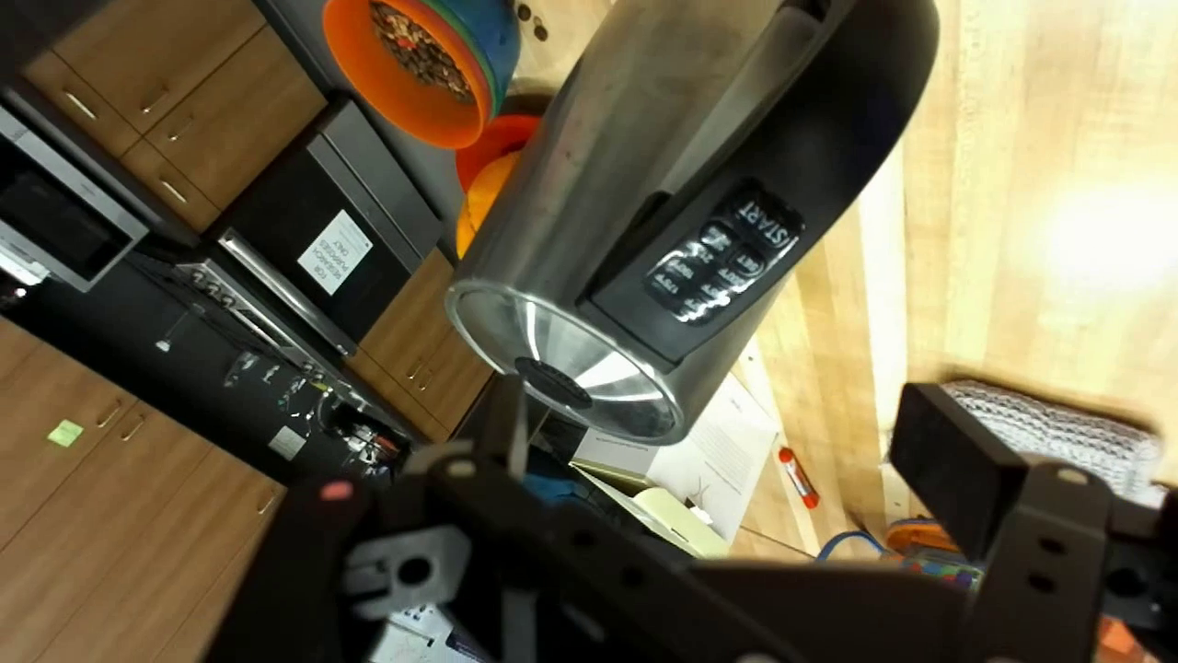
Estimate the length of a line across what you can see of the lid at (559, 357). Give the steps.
Physical span ≈ 10.7 cm
Endpoints: (454, 288), (669, 431)
Span in the image = √((669 - 454)² + (431 - 288)²) = 258 px
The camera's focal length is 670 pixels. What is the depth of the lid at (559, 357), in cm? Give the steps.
Distance from the camera = focal length · physical span / span in the image = 670 · 10.7 / 258 = 27.8 cm
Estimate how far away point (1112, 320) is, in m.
0.404
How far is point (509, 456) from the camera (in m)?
0.125
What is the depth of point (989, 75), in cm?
32.3
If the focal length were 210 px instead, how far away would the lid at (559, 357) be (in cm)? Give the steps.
Distance from the camera = focal length · physical span / span in the image = 210 · 10.7 / 258 = 8.7 cm
